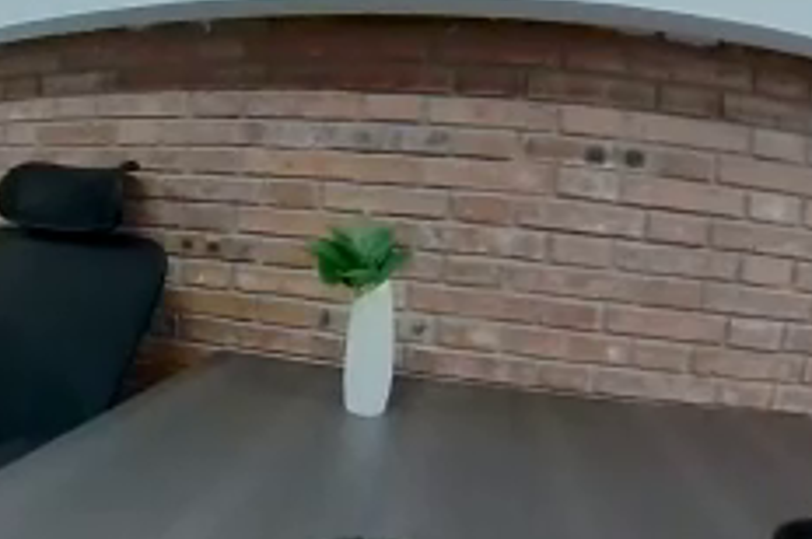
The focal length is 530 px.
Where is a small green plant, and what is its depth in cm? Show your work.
Location: (355, 260)
Endpoints: (322, 280), (395, 231)
Size in pixels = sqrt((395 - 322)^2 + (280 - 231)^2) = 88 px
True size: about 12.9 cm
Depth = focal length * true size / size in pixels = 530 * 12.9 / 88 = 77.7 cm
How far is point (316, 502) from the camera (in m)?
0.544
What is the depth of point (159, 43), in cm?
104.1
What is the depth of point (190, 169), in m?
1.056
